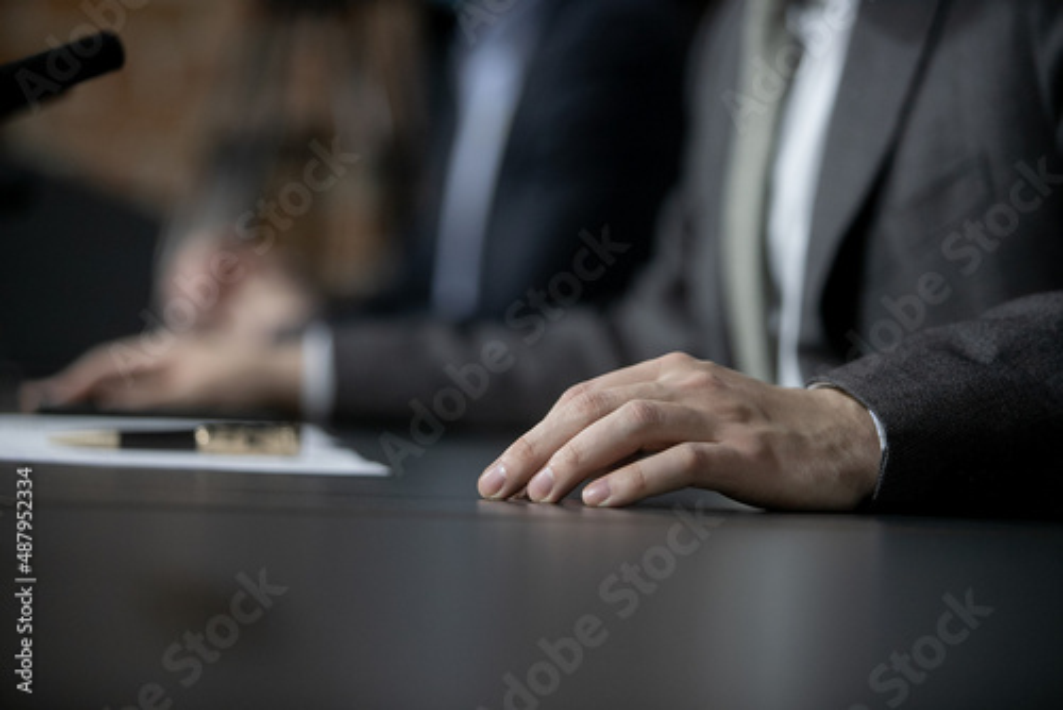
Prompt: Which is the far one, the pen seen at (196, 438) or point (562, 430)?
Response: the pen seen at (196, 438)

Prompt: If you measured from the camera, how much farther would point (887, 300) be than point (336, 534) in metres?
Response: 0.612 meters

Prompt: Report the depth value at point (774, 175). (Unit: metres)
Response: 1.423 meters

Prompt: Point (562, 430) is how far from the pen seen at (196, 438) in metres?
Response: 0.234 meters

